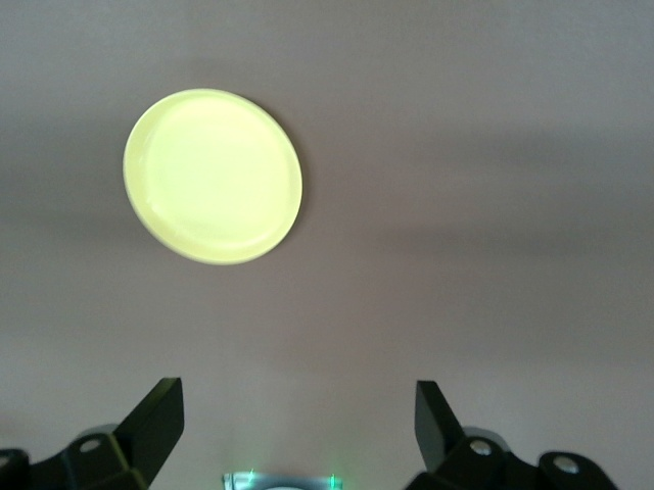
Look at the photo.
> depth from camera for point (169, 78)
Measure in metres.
Around 0.387 m.
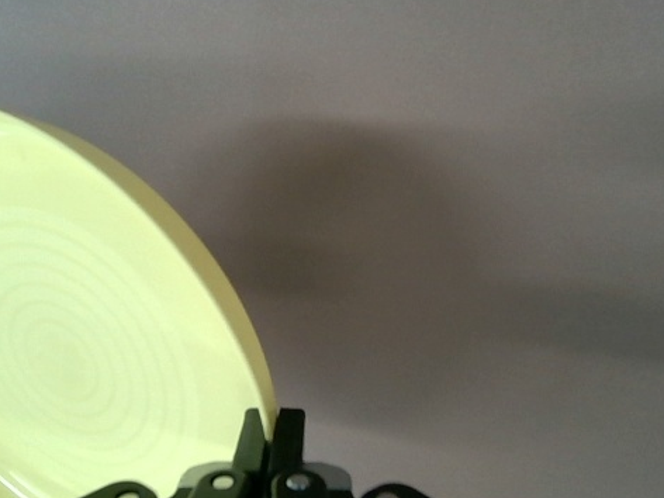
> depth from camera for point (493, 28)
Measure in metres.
Around 0.244 m.
